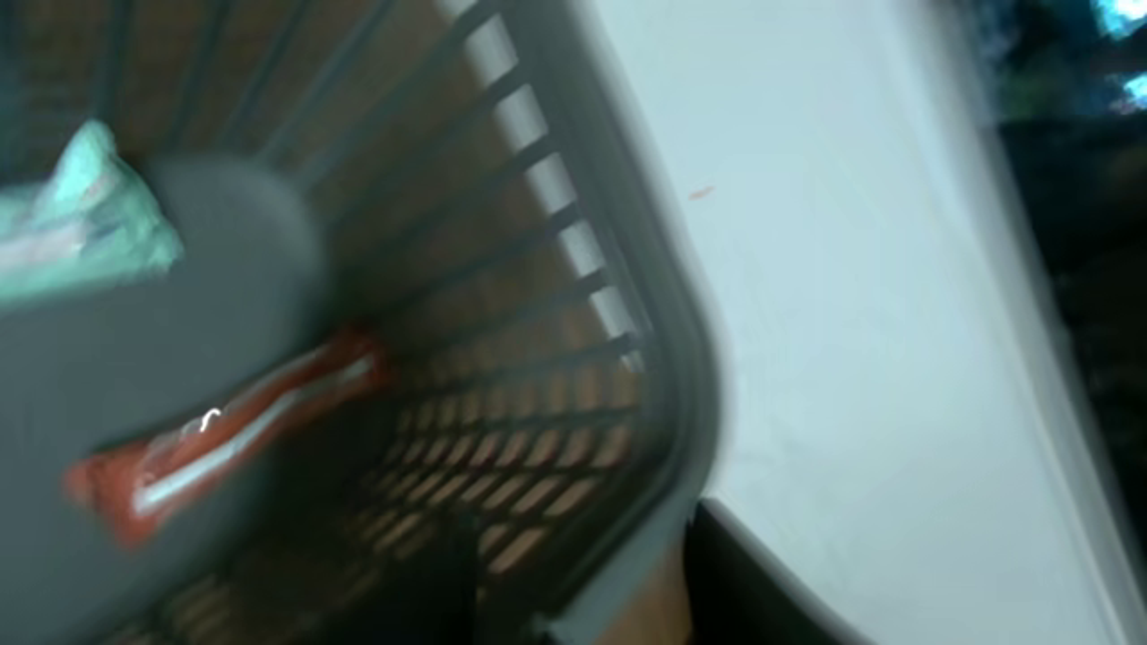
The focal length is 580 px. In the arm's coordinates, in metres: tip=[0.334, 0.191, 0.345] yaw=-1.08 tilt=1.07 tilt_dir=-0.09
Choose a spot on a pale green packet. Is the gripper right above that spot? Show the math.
Pale green packet: pixel (90, 239)
Where the gripper would land: (141, 535)
Gap right in the image ≈ -0.062 m
Gap up in the image ≈ 0.139 m
Image right, in the arm's axes = (cos(yaw), sin(yaw)) = (cos(-1.08), sin(-1.08)) = (0.471, -0.882)
Image up, in the arm's axes = (-sin(yaw), cos(yaw)) = (0.882, 0.471)
Move = gap right × image right + gap up × image up = -0.062 × (0.471, -0.882) + 0.139 × (0.882, 0.471) = (0.093, 0.120) m
Goal = tip + move = (0.334, 0.191) + (0.093, 0.120) = (0.427, 0.311) m
Distance to move = √(0.093² + 0.120²) = 0.152 m
Lined up (within 0.02 m)? 0.152 ≥ 0.02, so no
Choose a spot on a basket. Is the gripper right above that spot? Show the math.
Basket: pixel (407, 115)
Where the gripper would land: (141, 535)
Gap right in the image ≈ 0.045 m
Gap up in the image ≈ 0.218 m
Image right, in the arm's axes = (cos(yaw), sin(yaw)) = (cos(-1.08), sin(-1.08)) = (0.471, -0.882)
Image up, in the arm's axes = (-sin(yaw), cos(yaw)) = (0.882, 0.471)
Move = gap right × image right + gap up × image up = 0.045 × (0.471, -0.882) + 0.218 × (0.882, 0.471) = (0.213, 0.063) m
Goal = tip + move = (0.334, 0.191) + (0.213, 0.063) = (0.547, 0.254) m
Distance to move = √(0.213² + 0.063²) = 0.222 m
Lined up (within 0.02 m)? 0.222 ≥ 0.02, so no
